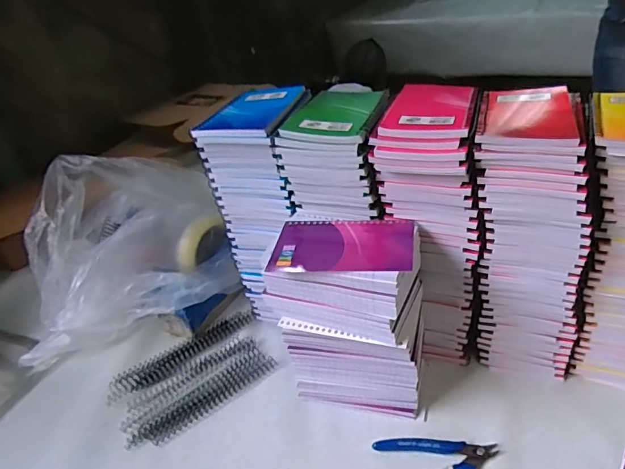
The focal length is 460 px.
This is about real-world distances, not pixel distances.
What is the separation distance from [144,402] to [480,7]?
2.423m

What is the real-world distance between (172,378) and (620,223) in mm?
518

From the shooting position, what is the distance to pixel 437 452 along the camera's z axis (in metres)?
0.440

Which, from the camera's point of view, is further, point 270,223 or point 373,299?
point 270,223

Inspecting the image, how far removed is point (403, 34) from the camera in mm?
2227

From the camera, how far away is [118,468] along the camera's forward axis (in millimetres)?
491

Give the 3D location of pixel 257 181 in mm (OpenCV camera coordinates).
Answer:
(-62, -60, 528)

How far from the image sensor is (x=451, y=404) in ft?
1.593

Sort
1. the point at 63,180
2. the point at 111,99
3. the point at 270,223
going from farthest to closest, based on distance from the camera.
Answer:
the point at 111,99 → the point at 63,180 → the point at 270,223

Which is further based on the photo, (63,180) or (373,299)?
(63,180)

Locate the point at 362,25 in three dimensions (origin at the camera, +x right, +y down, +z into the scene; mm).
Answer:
(249, -1026, 2228)

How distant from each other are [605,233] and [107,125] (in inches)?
48.63

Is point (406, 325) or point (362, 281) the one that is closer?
point (362, 281)

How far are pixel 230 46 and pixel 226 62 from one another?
0.061 m

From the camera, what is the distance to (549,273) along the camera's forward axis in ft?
1.358

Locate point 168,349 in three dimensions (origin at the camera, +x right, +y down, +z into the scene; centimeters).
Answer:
(-18.4, 14.9, 60.8)

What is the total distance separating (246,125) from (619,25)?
1626mm

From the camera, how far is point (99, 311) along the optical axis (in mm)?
589

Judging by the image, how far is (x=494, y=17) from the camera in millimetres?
2053

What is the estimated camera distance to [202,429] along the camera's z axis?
0.517 meters

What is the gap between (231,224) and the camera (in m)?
0.537

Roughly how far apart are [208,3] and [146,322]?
124.5cm

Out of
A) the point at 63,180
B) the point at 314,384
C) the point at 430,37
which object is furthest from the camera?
the point at 430,37
